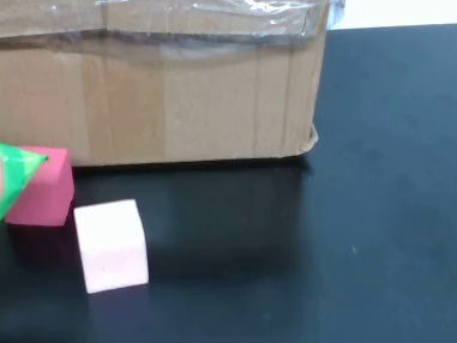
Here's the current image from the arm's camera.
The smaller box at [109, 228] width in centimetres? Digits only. 3.5
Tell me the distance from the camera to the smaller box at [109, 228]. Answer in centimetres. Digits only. 41.2
